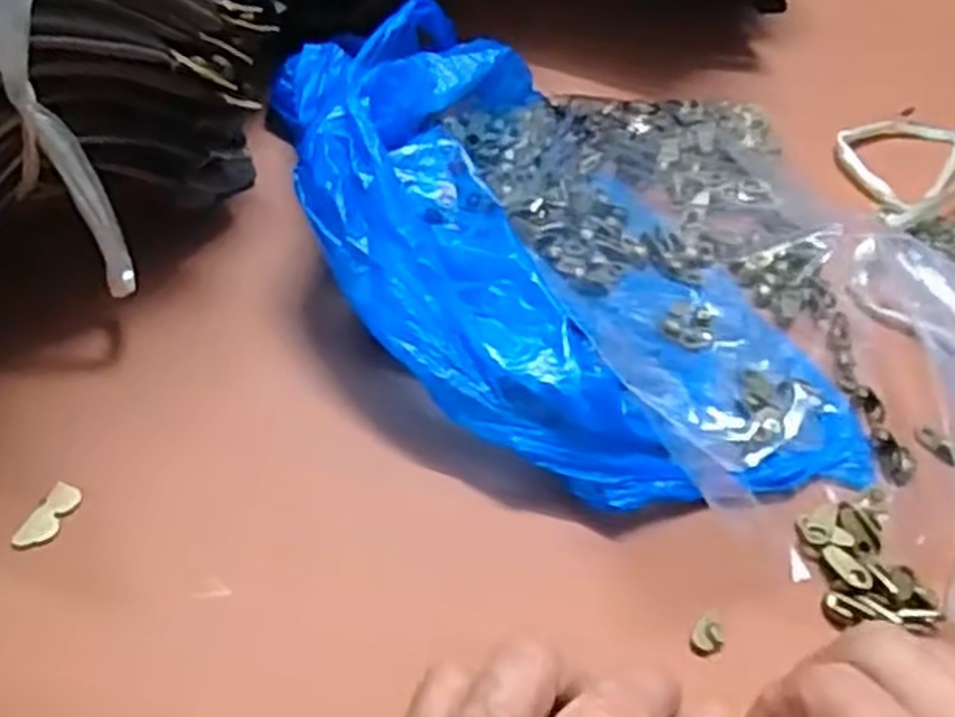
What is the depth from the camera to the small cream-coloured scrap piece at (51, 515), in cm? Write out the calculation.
Opposite edges: (72, 485), (21, 549)
True size parallel to the image plane ≈ 2.6 cm
Size in pixels = √((72 - 21)² + (549 - 485)²) = 82 px
Focal length ≈ 920 px
Distance from the camera = focal length × true size / size in pixels = 920 × 2.6 / 82 = 29.2 cm
